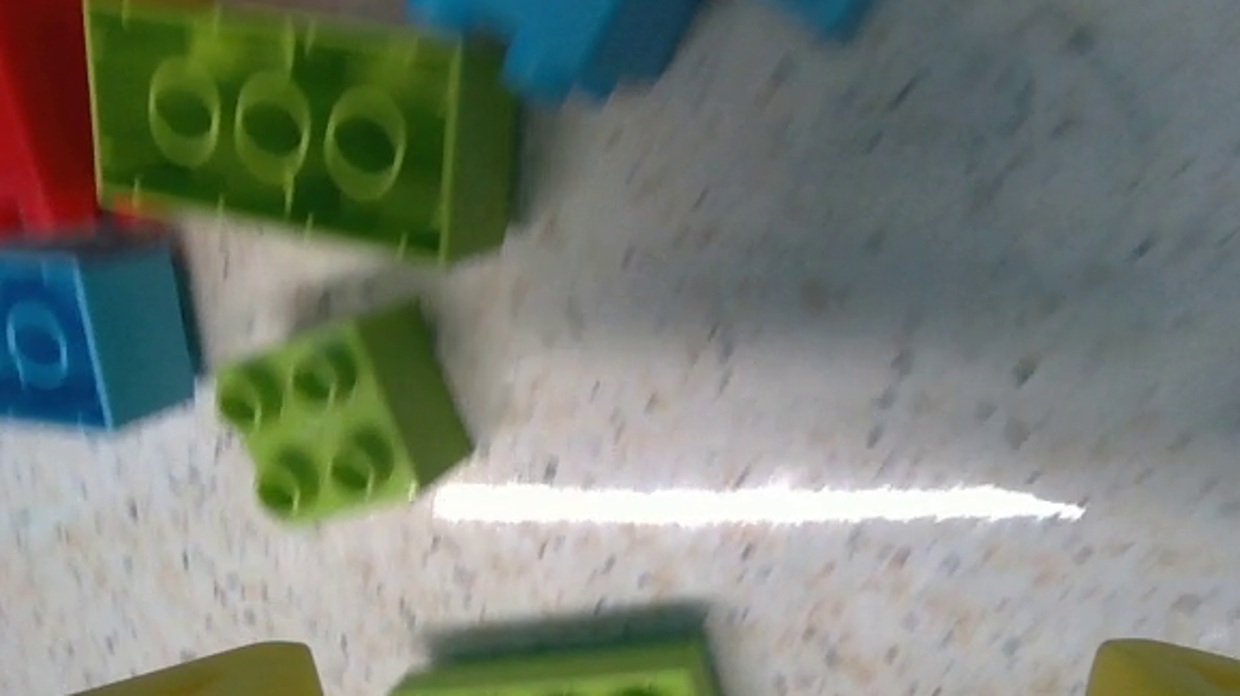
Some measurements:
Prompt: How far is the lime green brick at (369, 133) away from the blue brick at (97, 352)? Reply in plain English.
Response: They're about 67 mm apart.

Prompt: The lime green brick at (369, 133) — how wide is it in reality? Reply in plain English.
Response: I'd put it at 31 mm.

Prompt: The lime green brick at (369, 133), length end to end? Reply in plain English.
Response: Roughly 65 mm at its longest.

